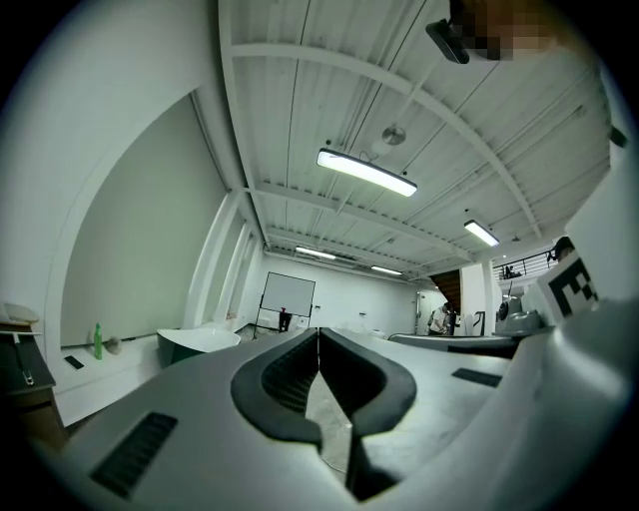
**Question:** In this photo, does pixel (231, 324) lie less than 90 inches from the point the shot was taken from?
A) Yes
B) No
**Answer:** B

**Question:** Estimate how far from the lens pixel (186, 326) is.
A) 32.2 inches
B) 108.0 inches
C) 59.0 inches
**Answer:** C

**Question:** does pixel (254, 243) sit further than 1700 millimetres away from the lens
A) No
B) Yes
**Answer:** B

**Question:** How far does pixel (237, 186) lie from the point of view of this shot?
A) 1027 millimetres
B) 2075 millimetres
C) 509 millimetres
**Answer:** B

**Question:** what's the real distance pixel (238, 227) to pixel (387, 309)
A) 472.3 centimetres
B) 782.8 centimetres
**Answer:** A

